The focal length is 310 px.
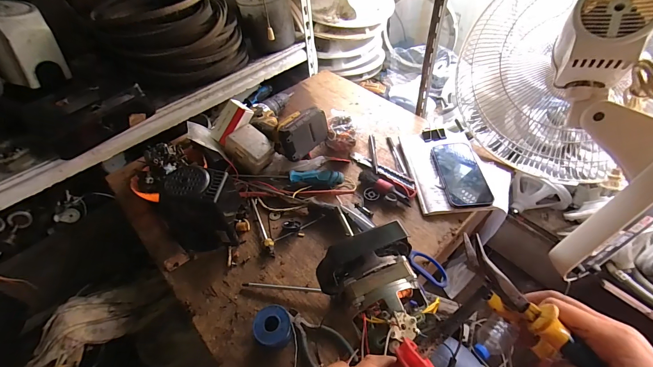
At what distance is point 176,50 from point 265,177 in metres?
0.342

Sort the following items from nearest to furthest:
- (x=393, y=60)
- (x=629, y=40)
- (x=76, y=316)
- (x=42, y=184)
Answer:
(x=629, y=40)
(x=76, y=316)
(x=42, y=184)
(x=393, y=60)

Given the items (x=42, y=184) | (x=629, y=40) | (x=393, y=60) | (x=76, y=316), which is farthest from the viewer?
(x=393, y=60)

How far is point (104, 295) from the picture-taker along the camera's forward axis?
59.9cm

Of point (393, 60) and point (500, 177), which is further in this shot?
point (393, 60)

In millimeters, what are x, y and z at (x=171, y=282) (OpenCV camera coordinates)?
(-268, 171, 535)

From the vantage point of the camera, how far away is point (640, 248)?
0.600m

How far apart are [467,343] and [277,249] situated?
0.504m

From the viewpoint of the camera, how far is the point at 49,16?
2.320ft

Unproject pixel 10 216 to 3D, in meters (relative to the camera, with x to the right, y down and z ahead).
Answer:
(-0.689, 0.072, 0.675)

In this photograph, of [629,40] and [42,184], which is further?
[42,184]

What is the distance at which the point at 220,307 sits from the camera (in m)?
0.498

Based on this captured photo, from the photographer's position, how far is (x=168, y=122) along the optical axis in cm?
73.2

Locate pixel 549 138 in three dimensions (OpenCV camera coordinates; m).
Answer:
(0.483, -0.097, 0.671)

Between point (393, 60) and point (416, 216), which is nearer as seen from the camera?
point (416, 216)

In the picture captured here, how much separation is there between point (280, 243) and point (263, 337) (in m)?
0.166

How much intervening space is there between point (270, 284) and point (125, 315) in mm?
316

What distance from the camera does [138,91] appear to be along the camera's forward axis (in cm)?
64.8

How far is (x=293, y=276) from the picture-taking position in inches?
20.61

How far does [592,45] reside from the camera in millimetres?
426

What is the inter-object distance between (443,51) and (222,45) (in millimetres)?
712

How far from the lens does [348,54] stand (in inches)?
39.58

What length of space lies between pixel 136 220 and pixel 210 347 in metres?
0.284
